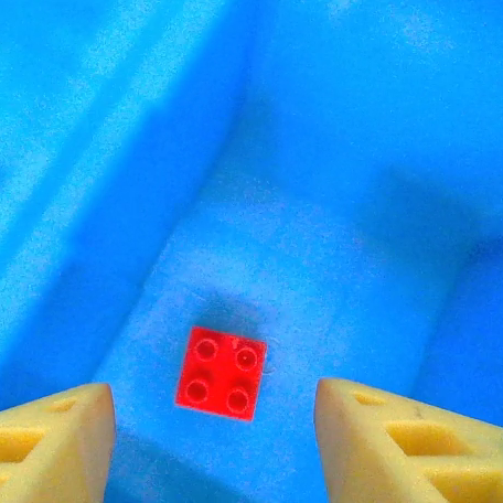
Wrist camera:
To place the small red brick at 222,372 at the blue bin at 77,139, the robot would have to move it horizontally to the left in the image.
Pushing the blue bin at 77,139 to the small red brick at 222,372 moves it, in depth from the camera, farther
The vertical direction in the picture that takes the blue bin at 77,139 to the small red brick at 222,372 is down.
